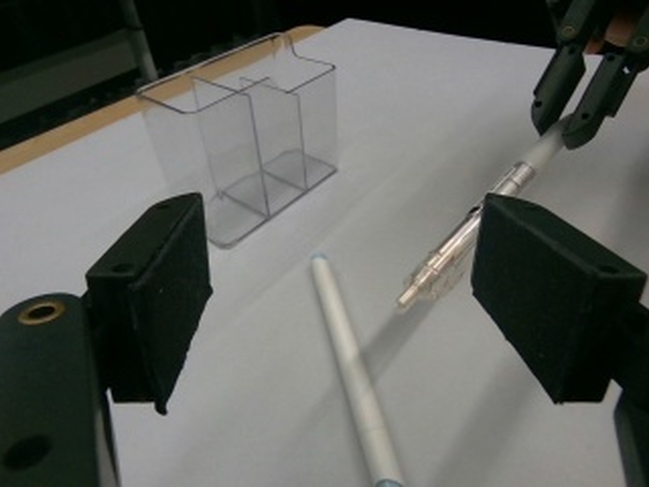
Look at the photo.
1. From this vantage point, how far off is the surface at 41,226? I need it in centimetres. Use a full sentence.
The surface at 41,226 has a depth from the camera of 33.9 centimeters.
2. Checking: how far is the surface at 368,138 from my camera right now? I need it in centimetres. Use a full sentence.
In camera coordinates, the surface at 368,138 has a depth of 40.7 centimeters.
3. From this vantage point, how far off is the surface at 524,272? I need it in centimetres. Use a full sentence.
The surface at 524,272 sits 9.0 centimeters from the camera.
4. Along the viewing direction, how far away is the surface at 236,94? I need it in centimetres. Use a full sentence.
From the lens, the surface at 236,94 is about 25.3 centimeters away.
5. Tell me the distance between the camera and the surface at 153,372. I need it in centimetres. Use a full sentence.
In this image, the depth of the surface at 153,372 is roughly 7.6 centimeters.
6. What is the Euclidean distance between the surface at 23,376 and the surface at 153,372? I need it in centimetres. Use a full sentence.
The distance from the surface at 23,376 to the surface at 153,372 is 2.3 centimeters.
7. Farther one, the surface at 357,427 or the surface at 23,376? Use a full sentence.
Between the surface at 357,427 and the surface at 23,376, the one lying at greater depth is the surface at 357,427.
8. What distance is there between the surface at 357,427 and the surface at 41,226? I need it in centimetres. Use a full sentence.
The segment joining the surface at 357,427 and the surface at 41,226 has a length of 29.5 centimeters.
